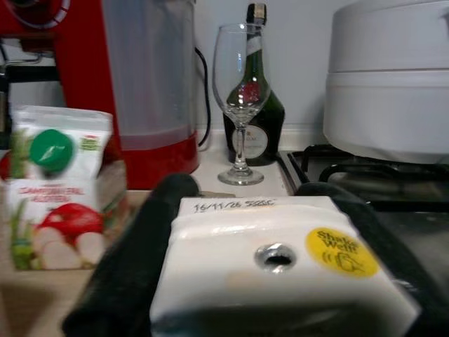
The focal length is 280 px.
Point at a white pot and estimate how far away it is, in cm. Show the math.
Location: (389, 116)
Opposite edges: (386, 71), (386, 159)
Span in pixels = 159 - 71 = 88 px
Physical span ≈ 8.6 cm
Distance = focal length × physical span / span in pixels = 280 × 8.6 / 88 = 27.4 cm
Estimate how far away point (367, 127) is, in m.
0.291
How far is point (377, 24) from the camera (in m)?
0.271
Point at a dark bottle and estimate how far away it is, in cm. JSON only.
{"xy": [264, 128], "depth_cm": 39.4}
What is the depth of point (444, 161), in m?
0.266
